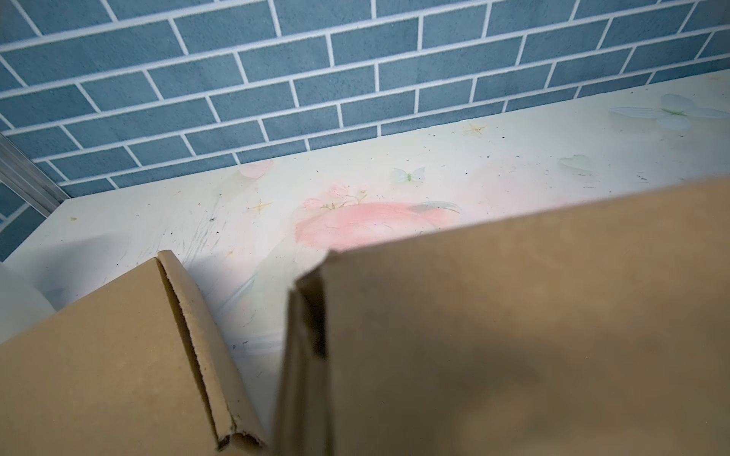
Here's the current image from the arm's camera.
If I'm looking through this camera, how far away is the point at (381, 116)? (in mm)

427 mm

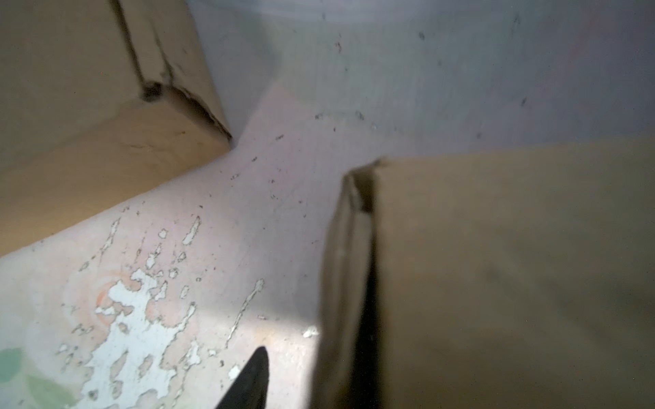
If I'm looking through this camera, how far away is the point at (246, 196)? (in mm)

123 mm

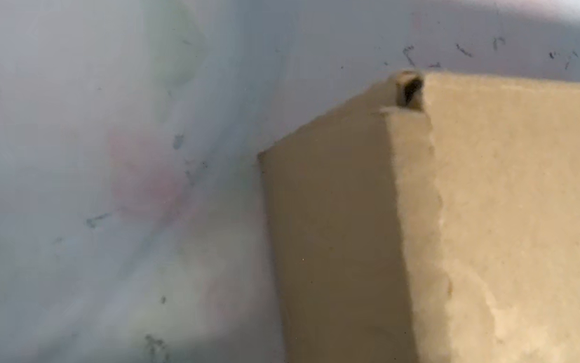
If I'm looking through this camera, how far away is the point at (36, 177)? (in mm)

99 mm

